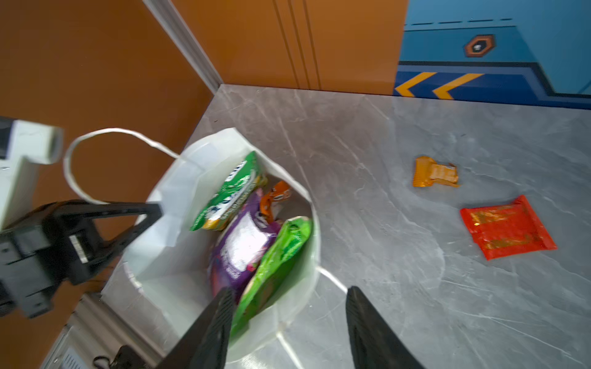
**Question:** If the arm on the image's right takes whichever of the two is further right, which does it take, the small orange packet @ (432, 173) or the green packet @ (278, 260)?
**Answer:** The small orange packet

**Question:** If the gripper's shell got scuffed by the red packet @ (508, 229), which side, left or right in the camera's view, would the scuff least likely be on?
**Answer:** Left

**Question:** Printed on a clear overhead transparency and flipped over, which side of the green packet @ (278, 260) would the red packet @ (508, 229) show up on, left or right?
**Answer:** Left

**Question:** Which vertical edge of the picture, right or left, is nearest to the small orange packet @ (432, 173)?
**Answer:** Right

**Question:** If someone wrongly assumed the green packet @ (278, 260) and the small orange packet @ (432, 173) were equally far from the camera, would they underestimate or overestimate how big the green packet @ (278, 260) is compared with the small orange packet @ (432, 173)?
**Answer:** Overestimate

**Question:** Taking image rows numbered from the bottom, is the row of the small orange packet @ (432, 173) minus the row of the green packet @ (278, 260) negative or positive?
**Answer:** Positive

